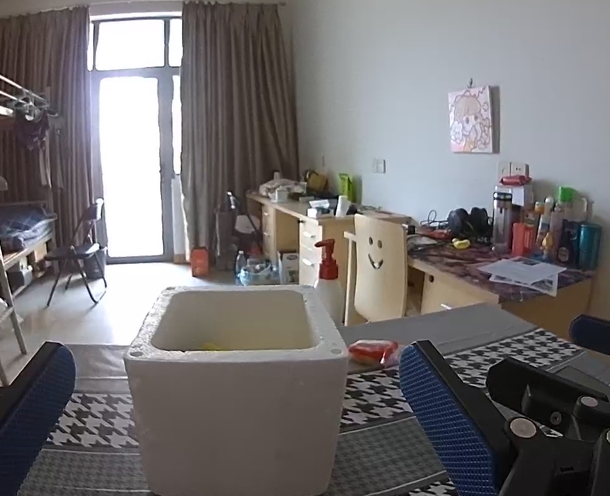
hey which is further back, the spot at pixel x=523, y=202 or the spot at pixel x=56, y=296
spot at pixel x=56, y=296
What distance is the spot at pixel x=253, y=335 from the camera at, in feet?
1.4
Can you tell how far the spot at pixel x=410, y=206 is from the camera, in feet?
7.4
Tell me by how much the spot at pixel x=405, y=197 is farther from the camera than the spot at pixel x=106, y=385. In feet, please.
5.9
please estimate depth for the spot at pixel x=204, y=27
In feet, please.
11.4
